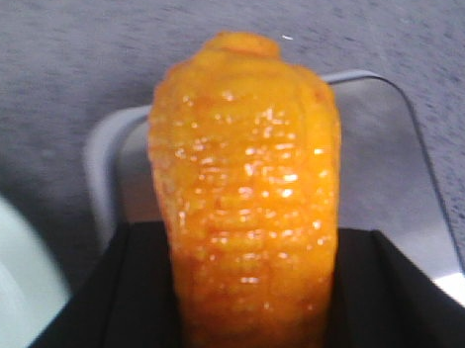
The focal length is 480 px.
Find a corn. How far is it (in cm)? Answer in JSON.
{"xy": [243, 135], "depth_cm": 9.0}
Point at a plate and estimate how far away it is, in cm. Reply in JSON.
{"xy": [1, 286], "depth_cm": 17.4}
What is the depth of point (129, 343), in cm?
7.7
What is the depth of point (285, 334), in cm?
9.4
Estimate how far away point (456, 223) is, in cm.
25.8
